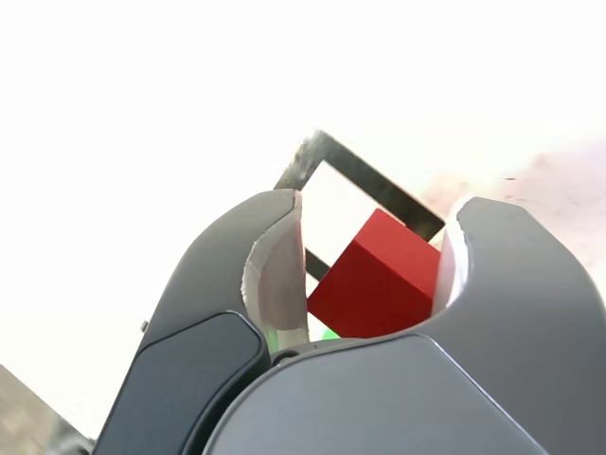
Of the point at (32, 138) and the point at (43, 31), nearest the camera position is the point at (43, 31).
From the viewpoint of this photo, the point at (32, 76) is 31.1 centimeters away.
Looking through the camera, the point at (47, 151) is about 33.8 centimeters away.
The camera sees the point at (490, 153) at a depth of 21.1 centimeters.
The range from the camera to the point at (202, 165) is 28.3 centimeters.
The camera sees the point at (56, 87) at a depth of 30.6 centimeters.
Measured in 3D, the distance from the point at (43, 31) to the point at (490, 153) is 34.1 centimeters.
